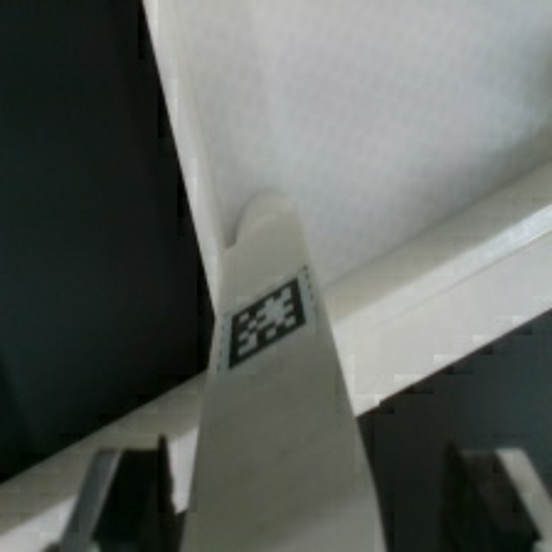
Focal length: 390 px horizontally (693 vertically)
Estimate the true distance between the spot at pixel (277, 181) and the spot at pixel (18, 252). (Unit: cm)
11.9 cm

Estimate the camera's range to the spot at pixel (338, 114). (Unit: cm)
17.6 cm

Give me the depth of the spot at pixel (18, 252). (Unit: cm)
17.8 cm

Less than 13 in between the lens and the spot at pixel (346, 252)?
Yes

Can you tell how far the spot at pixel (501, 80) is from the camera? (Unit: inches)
7.0 in

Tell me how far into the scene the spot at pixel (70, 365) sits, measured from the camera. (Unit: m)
0.190 m

